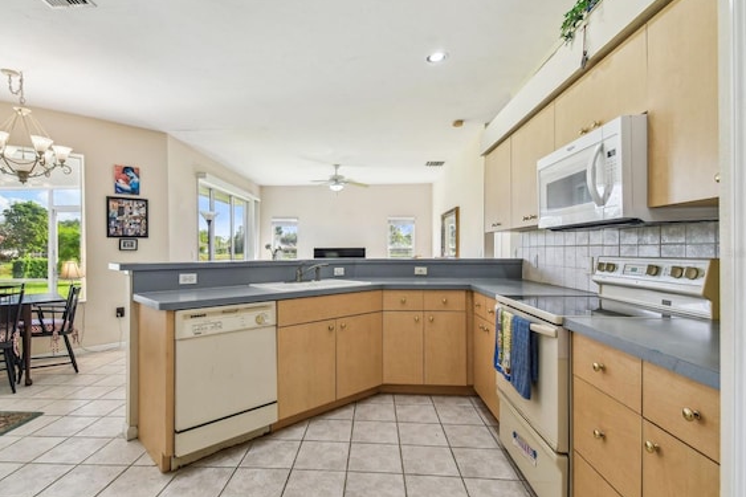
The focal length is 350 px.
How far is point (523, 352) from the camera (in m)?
1.592
